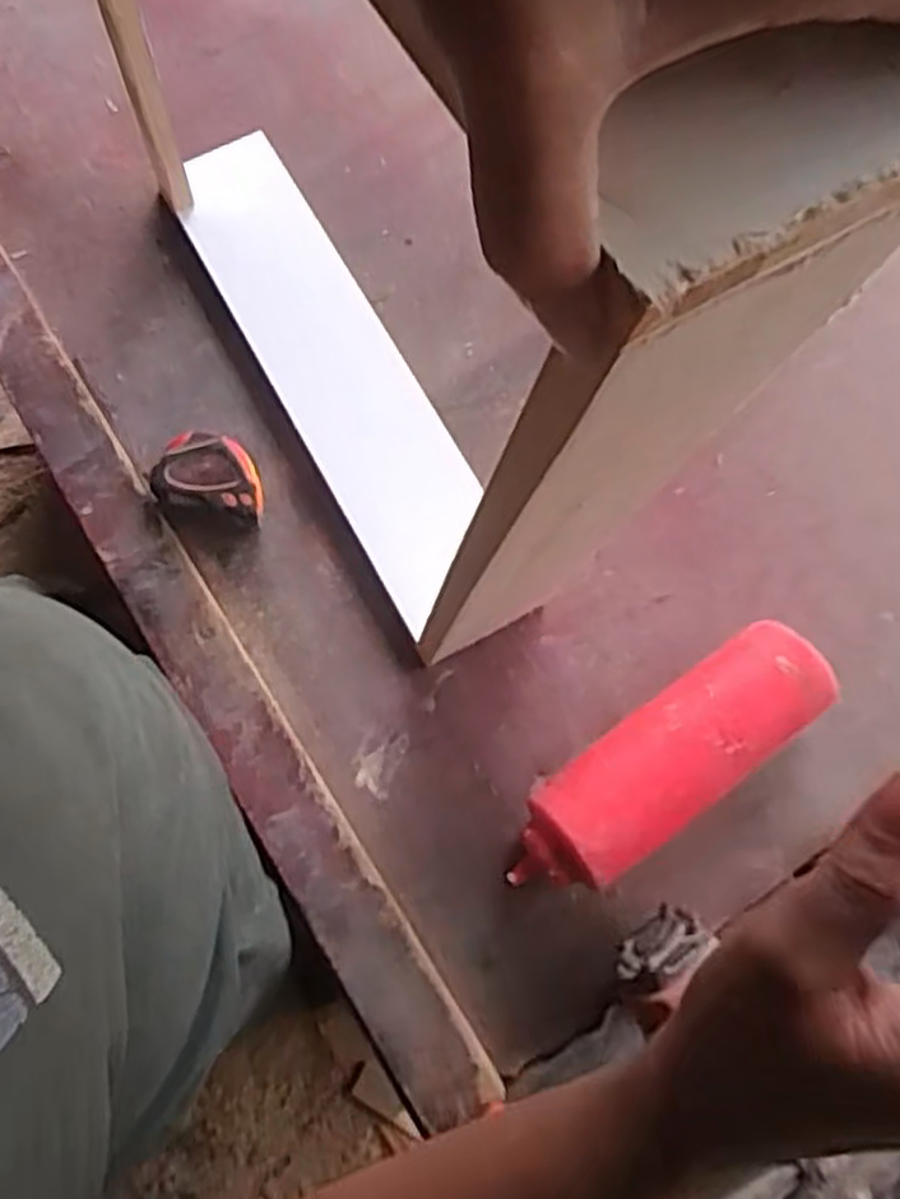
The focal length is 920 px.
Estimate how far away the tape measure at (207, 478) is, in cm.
68.5
